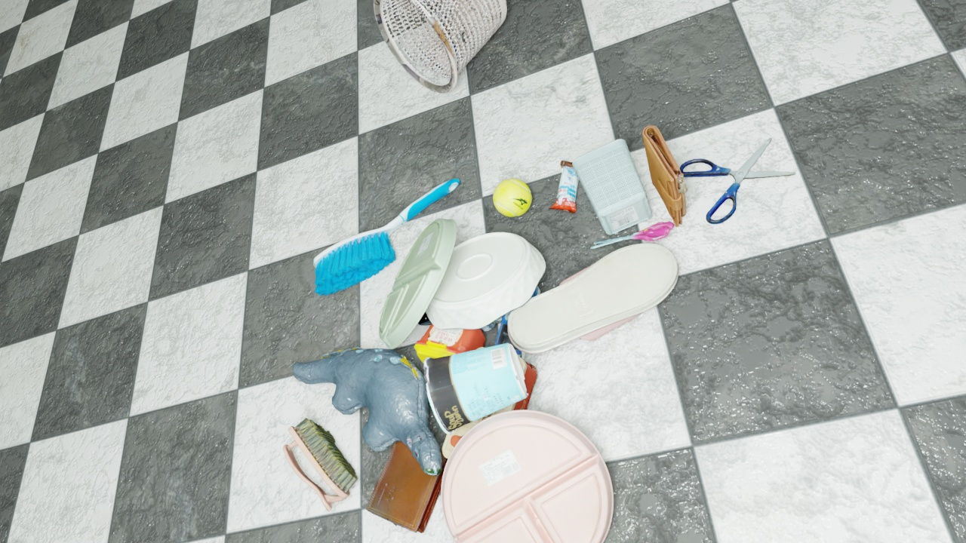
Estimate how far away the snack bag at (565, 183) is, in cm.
116.2
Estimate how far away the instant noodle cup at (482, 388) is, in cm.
94.4
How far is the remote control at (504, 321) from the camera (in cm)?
108.5
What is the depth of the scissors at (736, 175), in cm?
106.5
